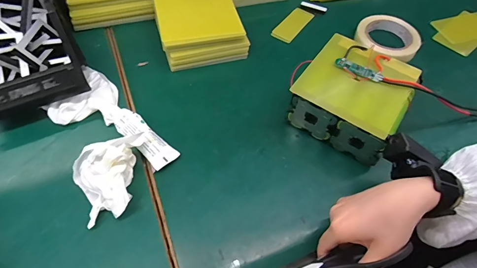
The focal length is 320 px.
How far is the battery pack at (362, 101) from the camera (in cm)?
47.1
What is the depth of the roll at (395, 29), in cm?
59.4
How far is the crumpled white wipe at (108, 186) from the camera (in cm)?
39.6
